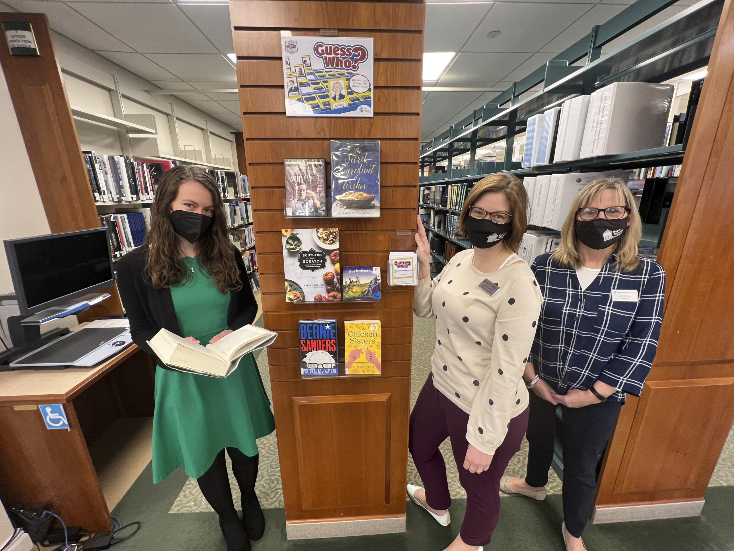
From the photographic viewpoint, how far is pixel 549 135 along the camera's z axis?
2.04m

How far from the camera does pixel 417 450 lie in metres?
1.44

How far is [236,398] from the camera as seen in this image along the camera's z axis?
4.30ft

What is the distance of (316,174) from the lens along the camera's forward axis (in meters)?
1.05

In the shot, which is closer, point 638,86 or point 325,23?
point 325,23

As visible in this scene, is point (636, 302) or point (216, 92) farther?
point (216, 92)

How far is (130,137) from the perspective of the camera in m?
3.45

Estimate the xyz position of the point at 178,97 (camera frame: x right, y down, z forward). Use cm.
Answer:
(-316, -297, 525)

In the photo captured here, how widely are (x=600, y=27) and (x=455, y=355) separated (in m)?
2.26

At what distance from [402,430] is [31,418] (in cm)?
165

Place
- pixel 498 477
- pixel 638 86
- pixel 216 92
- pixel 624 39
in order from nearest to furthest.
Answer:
pixel 498 477 → pixel 638 86 → pixel 624 39 → pixel 216 92

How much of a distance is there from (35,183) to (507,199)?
2.82 meters

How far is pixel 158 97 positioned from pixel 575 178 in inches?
223

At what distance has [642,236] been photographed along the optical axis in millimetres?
1440

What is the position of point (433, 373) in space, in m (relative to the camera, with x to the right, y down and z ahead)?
(0.28, 0.41, 1.32)

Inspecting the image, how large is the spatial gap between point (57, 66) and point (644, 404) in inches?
140

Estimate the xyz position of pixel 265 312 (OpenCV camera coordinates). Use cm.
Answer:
(-39, 14, 120)

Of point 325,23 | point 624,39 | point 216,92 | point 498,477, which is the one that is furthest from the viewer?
point 216,92

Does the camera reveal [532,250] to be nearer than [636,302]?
No

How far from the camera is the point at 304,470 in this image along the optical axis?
143 cm

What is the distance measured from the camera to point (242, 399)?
1320mm

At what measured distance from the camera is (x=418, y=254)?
1.22 m

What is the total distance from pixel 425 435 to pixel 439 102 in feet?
20.9
